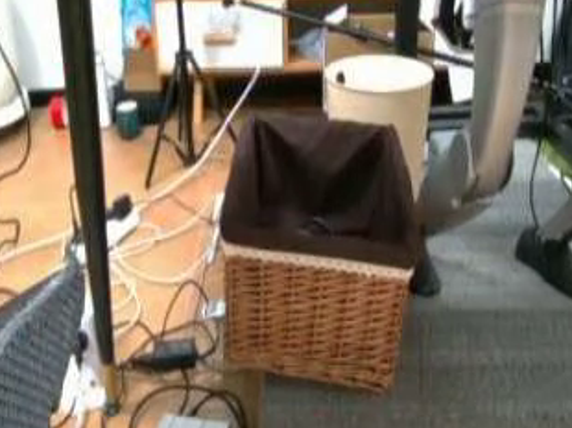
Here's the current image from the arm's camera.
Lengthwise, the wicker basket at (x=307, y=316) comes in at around 28.5 centimetres.
